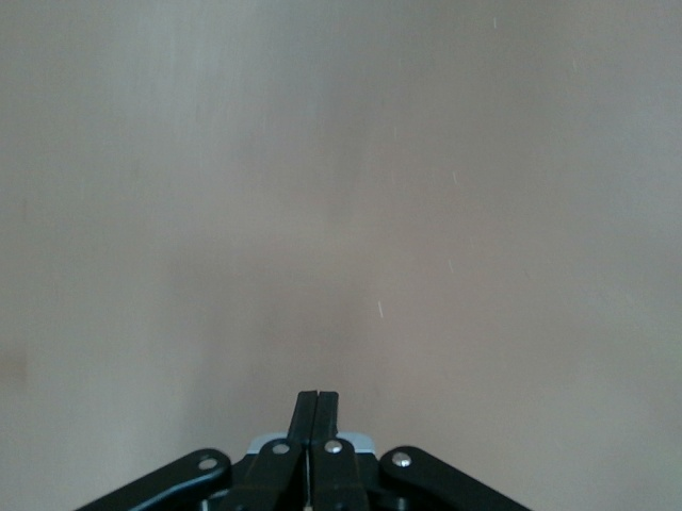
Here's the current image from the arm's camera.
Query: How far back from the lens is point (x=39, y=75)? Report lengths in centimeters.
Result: Its depth is about 23 cm.
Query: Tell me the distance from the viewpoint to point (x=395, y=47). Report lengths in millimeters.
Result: 277 mm from the camera.
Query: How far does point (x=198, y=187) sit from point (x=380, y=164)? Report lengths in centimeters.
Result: That's roughly 12 cm.
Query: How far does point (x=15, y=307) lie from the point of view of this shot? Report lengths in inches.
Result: Close to 9 in.
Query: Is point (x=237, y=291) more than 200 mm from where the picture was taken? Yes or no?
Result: Yes
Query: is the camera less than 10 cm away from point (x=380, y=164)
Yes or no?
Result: No
